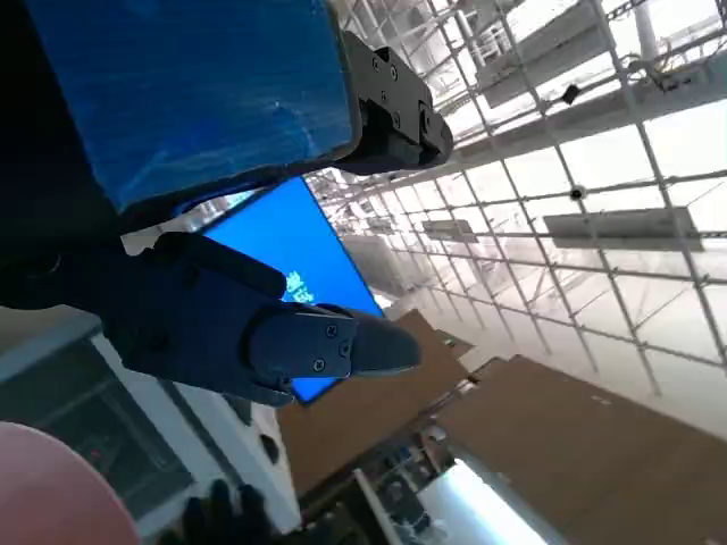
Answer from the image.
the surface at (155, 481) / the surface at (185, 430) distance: 20.0 cm
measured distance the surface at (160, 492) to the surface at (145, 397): 25.5 cm
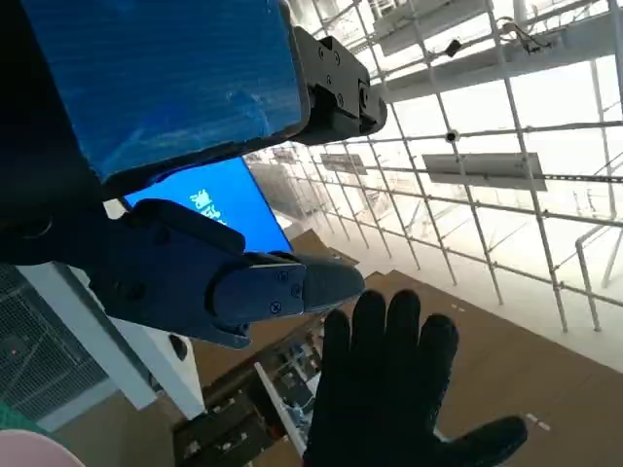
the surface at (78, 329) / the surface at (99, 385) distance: 19.6 cm
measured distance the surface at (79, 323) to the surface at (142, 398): 22.2 cm
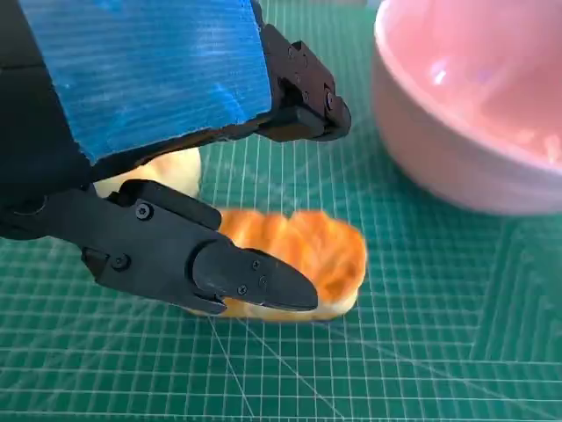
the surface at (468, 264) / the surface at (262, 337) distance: 14.8 cm
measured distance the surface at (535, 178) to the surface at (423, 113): 6.3 cm
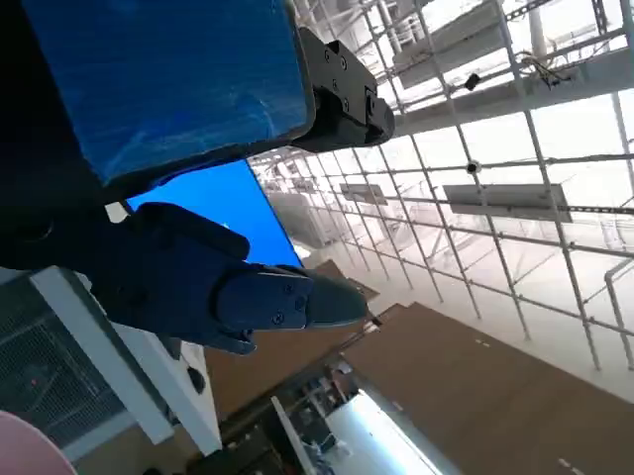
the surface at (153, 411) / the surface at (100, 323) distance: 23.2 cm
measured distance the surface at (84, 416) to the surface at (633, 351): 348.7 cm
